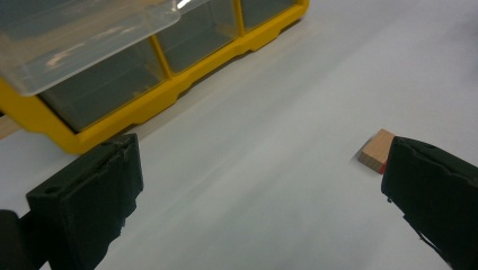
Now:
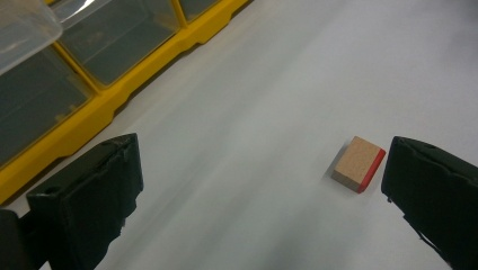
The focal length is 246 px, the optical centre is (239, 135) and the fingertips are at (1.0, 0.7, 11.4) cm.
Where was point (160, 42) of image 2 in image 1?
[221, 45]
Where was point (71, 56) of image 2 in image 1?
[158, 45]
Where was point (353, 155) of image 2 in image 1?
[378, 142]
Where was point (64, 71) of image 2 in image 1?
[144, 59]
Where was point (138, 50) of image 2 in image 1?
[203, 48]
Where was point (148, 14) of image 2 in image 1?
[211, 24]
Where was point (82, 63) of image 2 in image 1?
[164, 52]
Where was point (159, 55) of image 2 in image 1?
[219, 55]
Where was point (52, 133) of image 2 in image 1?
[129, 104]
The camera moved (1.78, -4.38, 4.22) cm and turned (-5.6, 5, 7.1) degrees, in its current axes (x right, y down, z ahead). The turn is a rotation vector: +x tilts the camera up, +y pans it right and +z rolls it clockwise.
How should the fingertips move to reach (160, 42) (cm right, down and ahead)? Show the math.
Match in image 1: (221, 45)
Lens distortion: small
Corrected for the turn = (221, 45) rotated by (5.6, -5, -7.1) degrees = (185, 20)
Disparity in x = 185 − 160 = 25 px
Pixels from centre = 185 − 239 = -54 px
Depth = (focal length × move right − pixels from centre × move ahead) / disparity = (246 × 1.78 − (-54) × 4.22) / 25 = (437.88 − (-227.88)) / 25 = 665.76 / 25 = 26.6 cm
Right of the camera ≈ -8.6 cm
Down from the camera ≈ -10.2 cm
From the fingertips = (right, down, depth) − fingertips = (-8.6, -10.2, 26.6) − (1.0, 0.7, 11.4) = (-9.6, -10.9, 15.2) cm
Between the fingers? no
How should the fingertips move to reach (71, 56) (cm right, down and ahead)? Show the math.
Match in image 1: (158, 45)
Lens distortion: small
Corrected for the turn = (158, 45) rotated by (5.6, -5, -7.1) degrees = (116, 26)
Disparity in x = 116 − 71 = 45 px
Pixels from centre = 116 − 239 = -123 px
Depth = (focal length × move right − pixels from centre × move ahead) / disparity = (246 × 1.78 − (-123) × 4.22) / 45 = (437.88 − (-519.06)) / 45 = 956.94 / 45 = 21.3 cm
Right of the camera ≈ -14.7 cm
Down from the camera ≈ -6.9 cm
From the fingertips = (right, down, depth) − fingertips = (-14.7, -6.9, 21.3) − (1.0, 0.7, 11.4) = (-15.7, -7.6, 9.9) cm
Between the fingers? no
